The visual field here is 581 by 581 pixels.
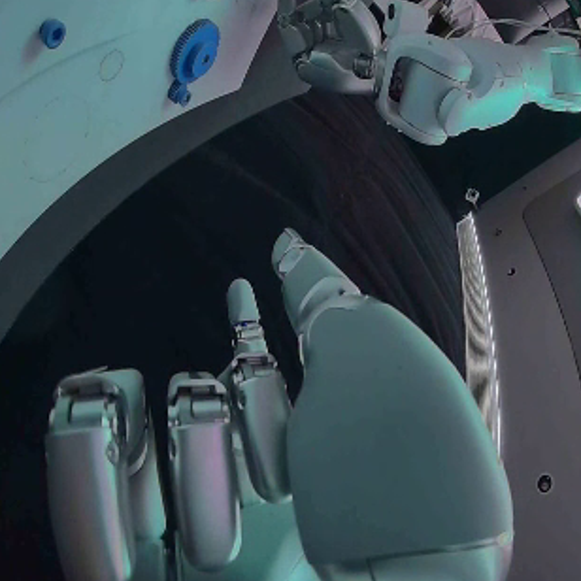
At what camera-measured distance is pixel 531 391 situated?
114.0 centimetres

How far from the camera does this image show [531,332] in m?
1.334

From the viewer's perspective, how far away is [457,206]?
262.9 centimetres

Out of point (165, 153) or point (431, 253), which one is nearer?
point (165, 153)

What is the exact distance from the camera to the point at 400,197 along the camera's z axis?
5.434 ft

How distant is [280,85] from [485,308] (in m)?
2.198

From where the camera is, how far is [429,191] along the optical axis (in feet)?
7.646

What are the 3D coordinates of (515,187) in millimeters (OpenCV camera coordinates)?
(2476, -1058, 2126)

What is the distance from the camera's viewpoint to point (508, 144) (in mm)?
2070

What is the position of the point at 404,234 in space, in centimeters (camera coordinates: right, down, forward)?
(70.8, -29.9, 150.0)

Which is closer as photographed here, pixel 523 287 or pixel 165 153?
pixel 165 153

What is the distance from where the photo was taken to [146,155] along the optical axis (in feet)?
1.013

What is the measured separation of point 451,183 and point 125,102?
3189mm

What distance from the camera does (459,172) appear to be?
2437 millimetres

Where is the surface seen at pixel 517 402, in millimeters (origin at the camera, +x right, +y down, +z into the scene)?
(1512, 527, 1188)

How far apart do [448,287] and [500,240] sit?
35.26 inches

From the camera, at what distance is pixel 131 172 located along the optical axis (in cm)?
29.7

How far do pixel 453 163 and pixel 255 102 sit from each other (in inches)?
109.81

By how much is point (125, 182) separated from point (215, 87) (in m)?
0.161

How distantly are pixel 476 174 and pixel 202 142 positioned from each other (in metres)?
3.112
